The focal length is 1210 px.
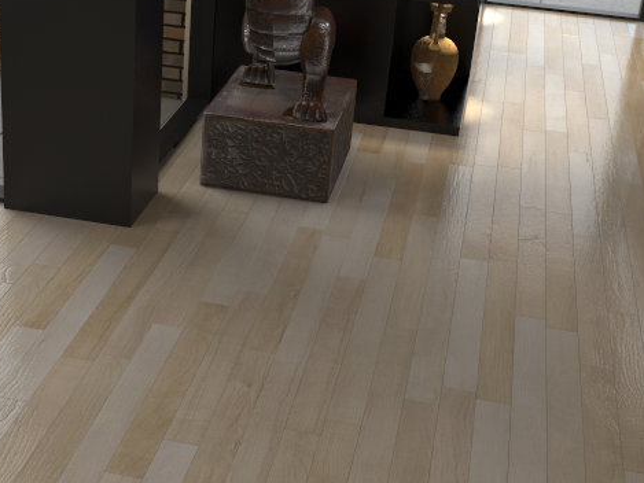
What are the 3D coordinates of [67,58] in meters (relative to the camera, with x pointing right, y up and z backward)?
(-0.88, 0.63, -4.13)

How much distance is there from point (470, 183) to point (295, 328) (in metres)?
1.51

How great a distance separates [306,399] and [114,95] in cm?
137

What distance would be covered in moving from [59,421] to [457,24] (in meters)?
3.57

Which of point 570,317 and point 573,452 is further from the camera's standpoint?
point 570,317

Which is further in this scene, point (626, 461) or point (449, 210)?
point (449, 210)

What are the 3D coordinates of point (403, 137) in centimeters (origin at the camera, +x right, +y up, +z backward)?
(36, 46, -546)

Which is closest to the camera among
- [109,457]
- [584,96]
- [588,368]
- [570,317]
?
[109,457]

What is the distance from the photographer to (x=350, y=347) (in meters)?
3.73

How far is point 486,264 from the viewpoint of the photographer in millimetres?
4355

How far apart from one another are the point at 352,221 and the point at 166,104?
104cm

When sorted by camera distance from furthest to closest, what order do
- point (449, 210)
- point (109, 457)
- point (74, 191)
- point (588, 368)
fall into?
point (449, 210), point (74, 191), point (588, 368), point (109, 457)

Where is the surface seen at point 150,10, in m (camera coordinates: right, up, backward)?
(-0.60, 0.81, -4.20)

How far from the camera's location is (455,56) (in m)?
5.73

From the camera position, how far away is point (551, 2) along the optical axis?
7.85 m

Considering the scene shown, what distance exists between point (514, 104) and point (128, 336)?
297 centimetres

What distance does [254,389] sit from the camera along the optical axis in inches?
136

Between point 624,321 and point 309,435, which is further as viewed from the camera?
point 624,321

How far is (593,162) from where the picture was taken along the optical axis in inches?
212

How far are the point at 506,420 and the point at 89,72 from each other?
6.04ft

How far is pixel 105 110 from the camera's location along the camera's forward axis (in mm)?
4189

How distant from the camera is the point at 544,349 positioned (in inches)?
151

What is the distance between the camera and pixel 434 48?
5.69 m
